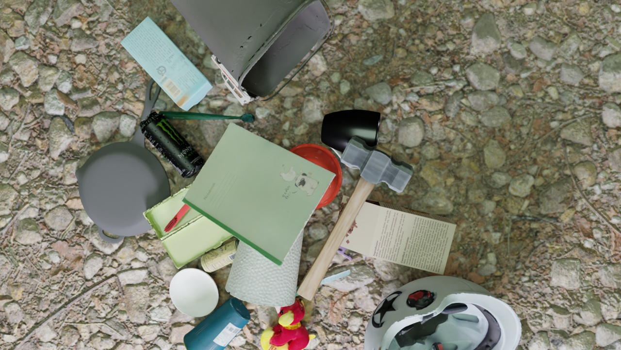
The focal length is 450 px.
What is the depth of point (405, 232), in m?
0.799
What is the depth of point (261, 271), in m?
0.768
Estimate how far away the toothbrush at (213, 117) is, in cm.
87.2
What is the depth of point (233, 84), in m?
0.838
